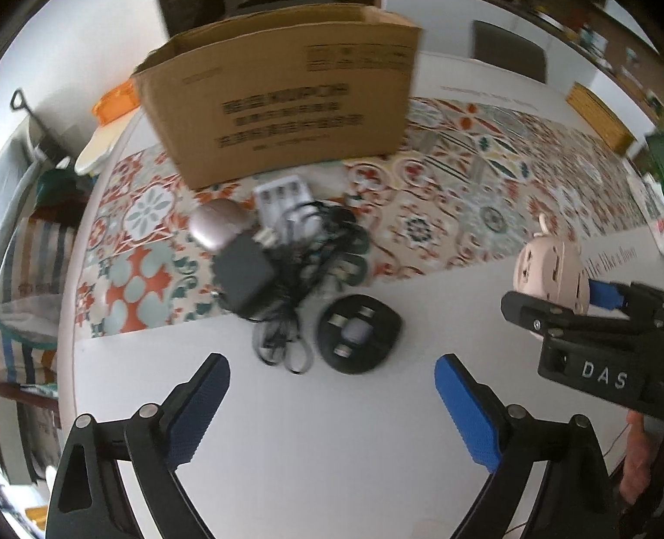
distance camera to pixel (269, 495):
136 millimeters
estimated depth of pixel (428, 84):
368 millimeters
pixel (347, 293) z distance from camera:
203 millimeters
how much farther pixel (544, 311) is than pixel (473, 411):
23 millimeters
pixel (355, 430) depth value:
159 millimeters
